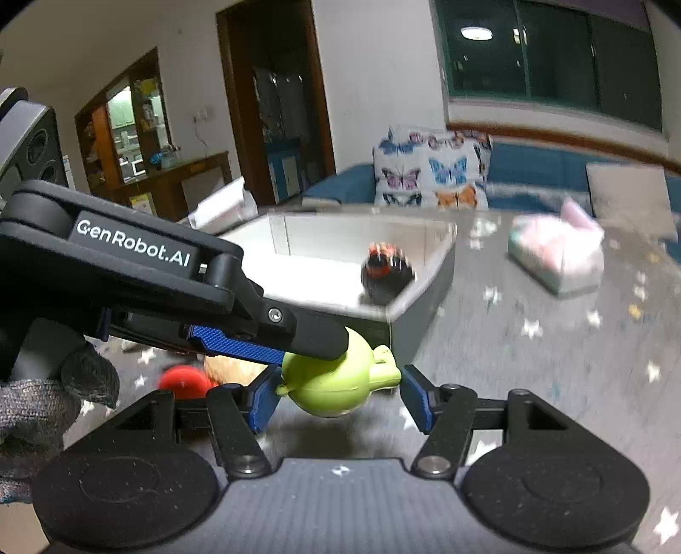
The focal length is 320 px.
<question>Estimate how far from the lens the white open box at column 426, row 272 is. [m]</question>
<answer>0.239</answer>
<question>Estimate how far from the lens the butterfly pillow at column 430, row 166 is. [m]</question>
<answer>1.511</answer>
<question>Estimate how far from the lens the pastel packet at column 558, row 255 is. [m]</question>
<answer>0.292</answer>
